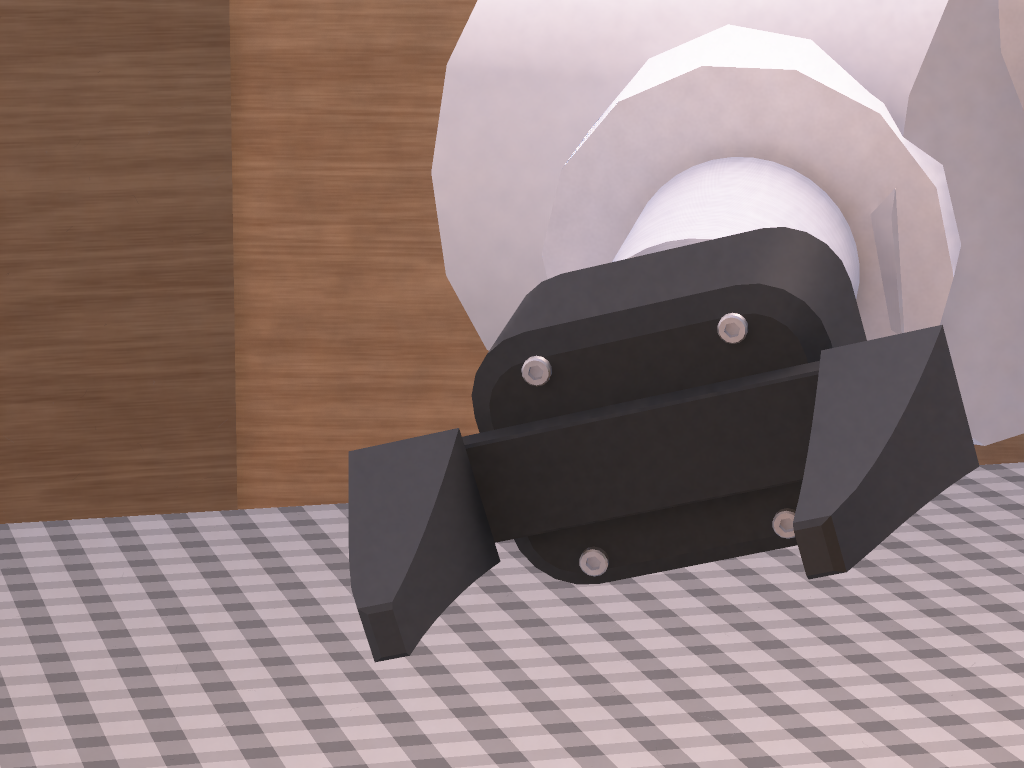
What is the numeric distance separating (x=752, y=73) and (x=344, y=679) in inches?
24.36

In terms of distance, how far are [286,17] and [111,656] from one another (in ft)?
7.211

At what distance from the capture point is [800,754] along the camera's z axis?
1067 millimetres

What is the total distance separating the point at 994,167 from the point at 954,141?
0.018m

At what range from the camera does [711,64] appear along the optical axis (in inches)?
22.74

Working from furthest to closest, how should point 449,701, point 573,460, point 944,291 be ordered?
point 449,701 > point 944,291 > point 573,460

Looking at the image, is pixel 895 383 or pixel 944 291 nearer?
pixel 895 383

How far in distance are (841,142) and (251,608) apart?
0.720 metres

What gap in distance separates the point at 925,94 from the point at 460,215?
0.113 metres

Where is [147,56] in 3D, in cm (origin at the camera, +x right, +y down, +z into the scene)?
(-40.4, -36.3, 329.5)

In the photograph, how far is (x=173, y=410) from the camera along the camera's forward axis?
11.079 feet

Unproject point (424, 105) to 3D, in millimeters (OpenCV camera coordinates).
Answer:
(-98, -313, 3341)

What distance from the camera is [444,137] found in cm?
64.4

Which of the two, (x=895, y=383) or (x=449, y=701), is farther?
(x=449, y=701)

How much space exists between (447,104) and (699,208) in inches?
4.47

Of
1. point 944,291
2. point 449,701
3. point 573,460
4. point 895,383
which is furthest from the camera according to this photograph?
point 449,701

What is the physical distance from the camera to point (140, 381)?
336.1cm

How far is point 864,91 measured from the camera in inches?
22.87

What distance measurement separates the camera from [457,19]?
332.3 cm

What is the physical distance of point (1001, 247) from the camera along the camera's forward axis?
61.4 cm

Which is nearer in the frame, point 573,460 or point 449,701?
point 573,460

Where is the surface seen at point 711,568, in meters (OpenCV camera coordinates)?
(0.089, 0.083, 1.328)

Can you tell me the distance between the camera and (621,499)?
49.2 cm
